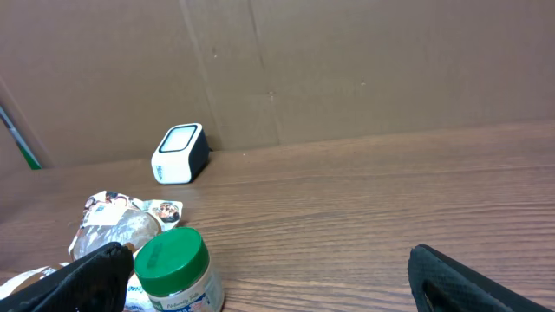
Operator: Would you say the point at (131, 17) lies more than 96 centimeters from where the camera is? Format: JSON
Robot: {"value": false}
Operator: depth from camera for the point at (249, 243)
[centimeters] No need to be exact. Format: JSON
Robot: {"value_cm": 38}
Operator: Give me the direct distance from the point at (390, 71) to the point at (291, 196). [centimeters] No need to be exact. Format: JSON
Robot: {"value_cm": 31}
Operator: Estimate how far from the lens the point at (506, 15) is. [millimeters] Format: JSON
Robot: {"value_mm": 461}
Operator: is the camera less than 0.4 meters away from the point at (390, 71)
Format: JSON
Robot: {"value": false}
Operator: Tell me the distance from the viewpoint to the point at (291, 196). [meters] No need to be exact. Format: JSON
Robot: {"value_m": 0.46}
